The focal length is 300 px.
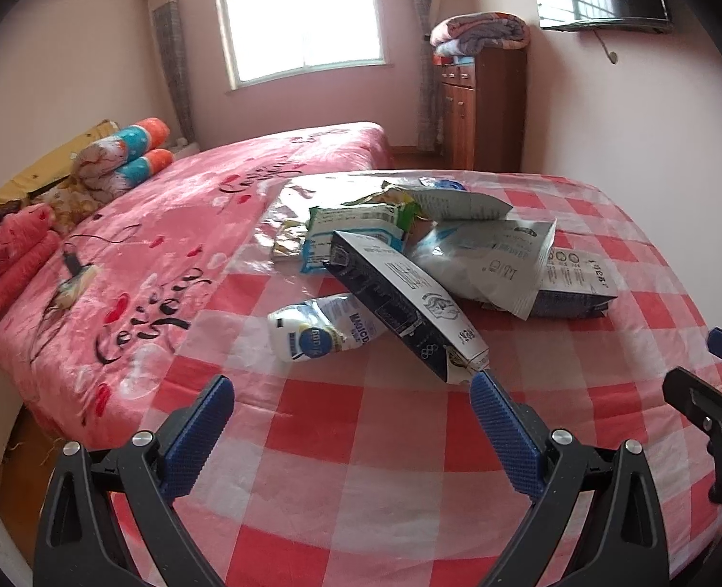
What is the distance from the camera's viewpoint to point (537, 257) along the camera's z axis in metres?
0.181

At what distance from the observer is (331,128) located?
1.451 meters

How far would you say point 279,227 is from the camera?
0.365m

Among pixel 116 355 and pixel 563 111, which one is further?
pixel 563 111

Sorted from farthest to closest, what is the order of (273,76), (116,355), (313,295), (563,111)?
1. (273,76)
2. (563,111)
3. (116,355)
4. (313,295)

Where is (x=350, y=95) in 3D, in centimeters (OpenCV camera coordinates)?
(-7.5, -171.1, 213.0)

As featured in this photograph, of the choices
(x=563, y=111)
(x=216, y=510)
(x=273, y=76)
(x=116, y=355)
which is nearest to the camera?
(x=216, y=510)

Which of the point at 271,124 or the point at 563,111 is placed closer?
the point at 563,111

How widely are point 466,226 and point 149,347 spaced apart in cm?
45.3

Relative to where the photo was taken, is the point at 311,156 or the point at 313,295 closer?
the point at 313,295

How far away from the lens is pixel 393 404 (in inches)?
7.21

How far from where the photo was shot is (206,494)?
139 mm

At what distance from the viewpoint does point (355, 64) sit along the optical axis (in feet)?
6.413

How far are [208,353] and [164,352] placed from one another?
20.1 cm

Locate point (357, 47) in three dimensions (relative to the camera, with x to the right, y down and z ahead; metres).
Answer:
(-0.009, -2.138, 1.898)

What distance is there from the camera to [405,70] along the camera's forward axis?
1.938 m

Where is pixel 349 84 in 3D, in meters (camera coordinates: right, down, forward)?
(-0.081, -1.796, 2.061)

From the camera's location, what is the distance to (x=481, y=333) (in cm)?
21.7

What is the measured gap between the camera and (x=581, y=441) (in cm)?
13.8

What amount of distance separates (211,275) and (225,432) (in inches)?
15.00

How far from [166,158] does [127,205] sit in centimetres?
81.2

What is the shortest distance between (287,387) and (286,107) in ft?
8.959

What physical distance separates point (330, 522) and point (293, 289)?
0.203 meters
